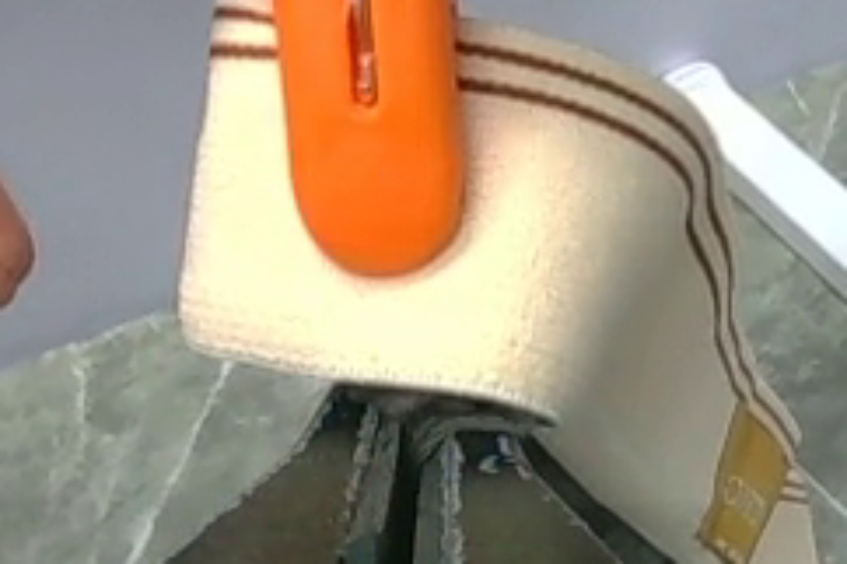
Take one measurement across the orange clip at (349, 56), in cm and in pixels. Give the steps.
Real span ≈ 1.4 cm
Endpoints: (281, 61), (452, 49)
Span in pixels = √((452 - 281)² + (61 - 49)²) = 171 px
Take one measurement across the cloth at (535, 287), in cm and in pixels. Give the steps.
Real span ≈ 3.4 cm
Endpoints: (469, 405), (651, 82)
Span in pixels = √((651 - 469)² + (405 - 82)²) = 371 px
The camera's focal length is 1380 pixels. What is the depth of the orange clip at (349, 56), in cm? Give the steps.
Distance = focal length × real span / span in pixels = 1380 × 1.4 / 171 = 11.3 cm
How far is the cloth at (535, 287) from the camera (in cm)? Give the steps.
Distance = focal length × real span / span in pixels = 1380 × 3.4 / 371 = 12.6 cm
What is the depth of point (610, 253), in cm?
12.3
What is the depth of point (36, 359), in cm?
59.4
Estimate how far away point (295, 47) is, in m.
0.11
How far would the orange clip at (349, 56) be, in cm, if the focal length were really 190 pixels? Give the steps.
Distance = focal length × real span / span in pixels = 190 × 1.4 / 171 = 1.6 cm
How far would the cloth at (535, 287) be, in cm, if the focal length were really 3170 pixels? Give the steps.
Distance = focal length × real span / span in pixels = 3170 × 3.4 / 371 = 29.1 cm
